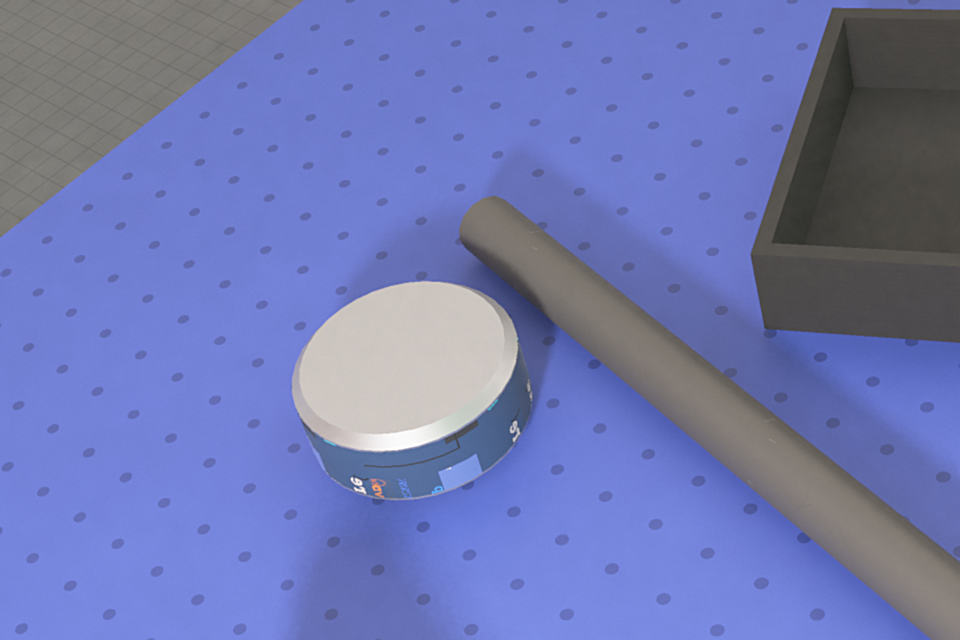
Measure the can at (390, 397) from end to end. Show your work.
Physical span ≈ 8.3 cm
Opposite edges: (304, 426), (522, 354)
Apparent span = √((522 - 304)² + (426 - 354)²) = 230 px
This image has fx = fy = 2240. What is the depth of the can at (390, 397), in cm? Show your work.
Distance from the camera = focal length × physical span / apparent span = 2240 × 8.3 / 230 = 80.8 cm
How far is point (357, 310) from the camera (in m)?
0.839
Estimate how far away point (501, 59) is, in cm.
98.8
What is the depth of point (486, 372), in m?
0.800
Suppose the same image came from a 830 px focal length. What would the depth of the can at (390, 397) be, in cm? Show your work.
Distance from the camera = focal length × physical span / apparent span = 830 × 8.3 / 230 = 30.0 cm
